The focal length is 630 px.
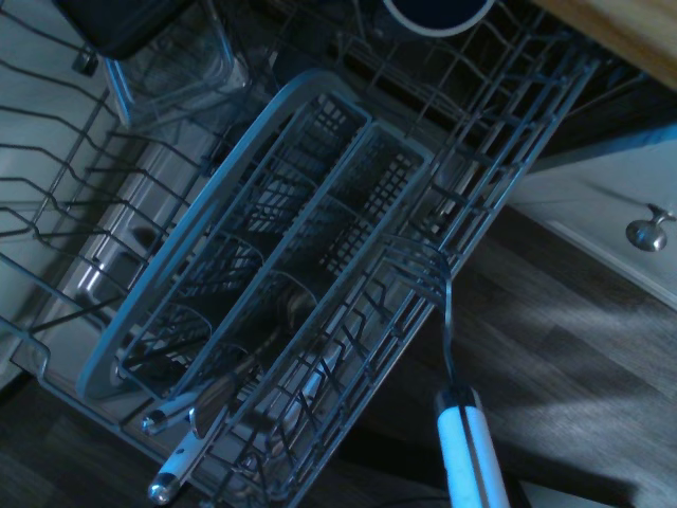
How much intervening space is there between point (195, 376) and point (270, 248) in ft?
0.35

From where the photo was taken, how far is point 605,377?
4.061 feet

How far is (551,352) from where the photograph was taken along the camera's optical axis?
1240 mm

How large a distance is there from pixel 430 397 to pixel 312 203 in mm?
941

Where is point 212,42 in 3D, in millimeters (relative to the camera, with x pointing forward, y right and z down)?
(447, -95, -151)

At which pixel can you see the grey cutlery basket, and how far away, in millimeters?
(270, 276), 421 millimeters

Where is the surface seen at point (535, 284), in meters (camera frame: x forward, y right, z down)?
(1.228, 0.363, 0.051)

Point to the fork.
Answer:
(460, 440)

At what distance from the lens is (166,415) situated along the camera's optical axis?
394 millimetres

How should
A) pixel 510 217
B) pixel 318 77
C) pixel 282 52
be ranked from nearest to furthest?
1. pixel 318 77
2. pixel 282 52
3. pixel 510 217

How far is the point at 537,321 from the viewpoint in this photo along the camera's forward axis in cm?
123.5

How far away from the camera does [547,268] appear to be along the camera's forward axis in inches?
48.16

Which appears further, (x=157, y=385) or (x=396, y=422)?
(x=396, y=422)

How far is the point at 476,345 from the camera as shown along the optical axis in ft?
4.09

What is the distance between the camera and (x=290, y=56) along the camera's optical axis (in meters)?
0.52

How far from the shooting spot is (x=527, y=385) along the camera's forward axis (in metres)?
1.25

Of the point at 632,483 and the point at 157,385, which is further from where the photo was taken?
the point at 632,483

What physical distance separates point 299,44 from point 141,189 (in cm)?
21.5

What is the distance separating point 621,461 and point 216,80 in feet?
3.75
